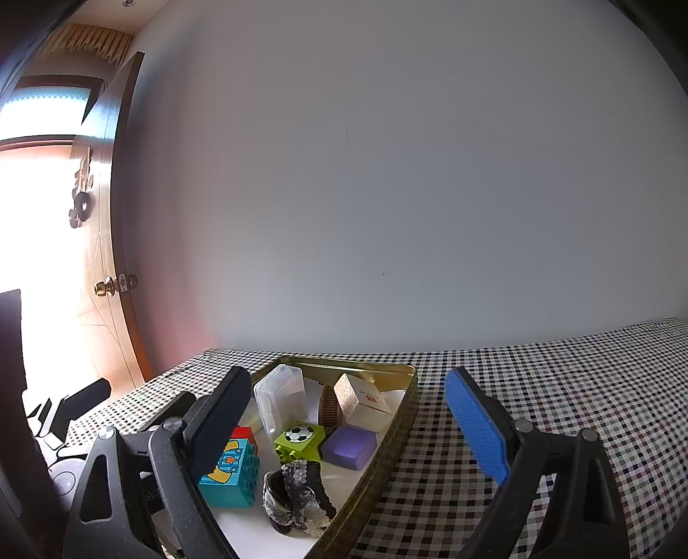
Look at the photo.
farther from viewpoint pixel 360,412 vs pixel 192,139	Pixel 192,139.
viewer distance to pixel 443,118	14.6in.
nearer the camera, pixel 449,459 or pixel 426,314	Pixel 449,459.
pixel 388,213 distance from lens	17.7in.
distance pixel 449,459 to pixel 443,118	20.2in.
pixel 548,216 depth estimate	13.7in.
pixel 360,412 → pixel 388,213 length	13.4in.
